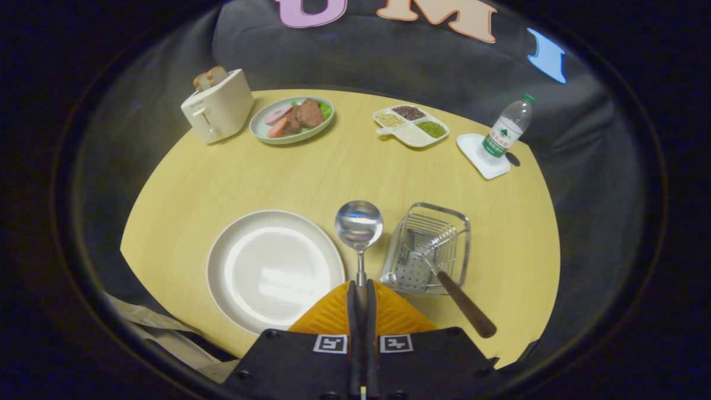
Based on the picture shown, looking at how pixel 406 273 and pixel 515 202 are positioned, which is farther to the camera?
pixel 515 202

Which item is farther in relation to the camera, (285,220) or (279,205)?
(279,205)

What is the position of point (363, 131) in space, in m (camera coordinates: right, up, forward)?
(0.017, 0.182, 0.421)

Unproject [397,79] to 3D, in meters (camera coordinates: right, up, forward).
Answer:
(0.128, 0.444, 0.492)

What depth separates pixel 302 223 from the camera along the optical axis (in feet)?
0.89

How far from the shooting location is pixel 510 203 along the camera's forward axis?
0.32 m

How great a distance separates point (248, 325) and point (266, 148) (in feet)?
1.30

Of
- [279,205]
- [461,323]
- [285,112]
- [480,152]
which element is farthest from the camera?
[285,112]

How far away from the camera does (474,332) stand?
0.19 m

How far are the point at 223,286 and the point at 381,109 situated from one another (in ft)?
1.93

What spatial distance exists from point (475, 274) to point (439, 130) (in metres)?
0.38

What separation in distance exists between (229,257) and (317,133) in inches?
13.50

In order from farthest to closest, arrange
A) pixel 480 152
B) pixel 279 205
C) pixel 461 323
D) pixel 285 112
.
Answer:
pixel 285 112 > pixel 480 152 > pixel 279 205 > pixel 461 323

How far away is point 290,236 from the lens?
272 mm

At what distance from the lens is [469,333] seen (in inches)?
7.56

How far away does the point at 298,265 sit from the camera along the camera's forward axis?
25.2cm

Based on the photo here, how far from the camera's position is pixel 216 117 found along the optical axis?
0.33 meters

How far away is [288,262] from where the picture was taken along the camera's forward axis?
0.830 feet

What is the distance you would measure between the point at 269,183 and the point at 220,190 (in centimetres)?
11.9

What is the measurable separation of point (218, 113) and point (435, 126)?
53.7cm

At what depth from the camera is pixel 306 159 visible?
373 millimetres

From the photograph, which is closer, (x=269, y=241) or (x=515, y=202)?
(x=269, y=241)

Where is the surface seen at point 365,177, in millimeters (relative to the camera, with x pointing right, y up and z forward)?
(18, 48, 351)
